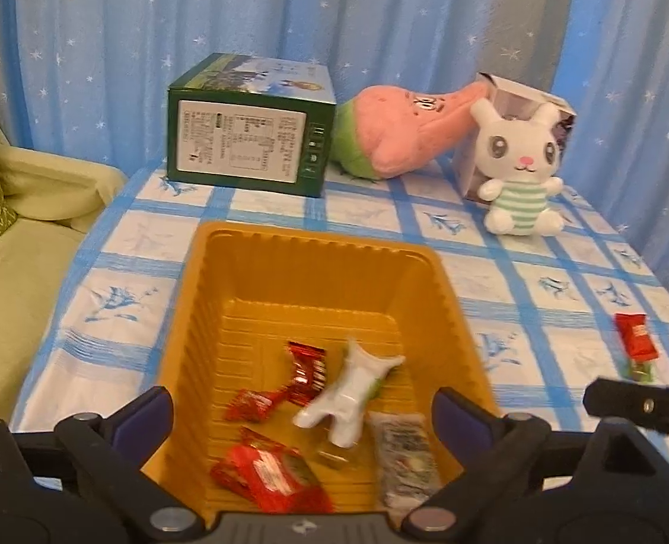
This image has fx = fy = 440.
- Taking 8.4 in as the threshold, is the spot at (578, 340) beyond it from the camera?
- Yes
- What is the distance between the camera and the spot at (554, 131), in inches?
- 22.8 in
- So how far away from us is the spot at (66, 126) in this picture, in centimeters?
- 100.8 cm
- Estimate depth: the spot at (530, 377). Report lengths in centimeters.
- 38.9 cm
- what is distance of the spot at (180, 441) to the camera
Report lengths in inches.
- 9.0 in
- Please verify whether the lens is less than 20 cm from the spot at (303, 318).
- No
